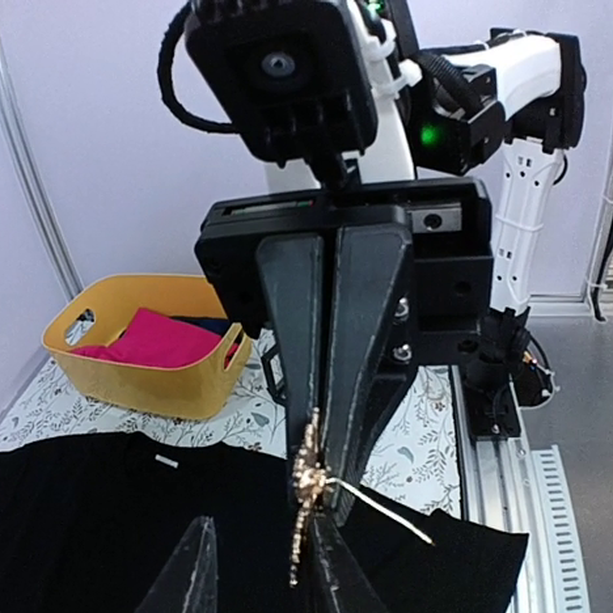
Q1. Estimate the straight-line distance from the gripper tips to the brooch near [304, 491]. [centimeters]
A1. Around 1.8 cm, I'd say.

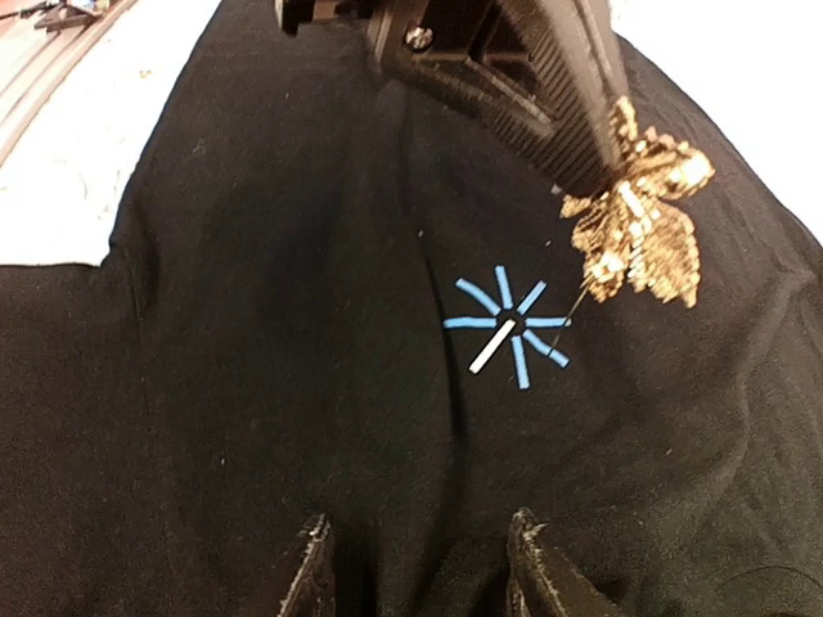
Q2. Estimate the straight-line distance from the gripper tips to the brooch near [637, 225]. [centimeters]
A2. Around 8.3 cm, I'd say.

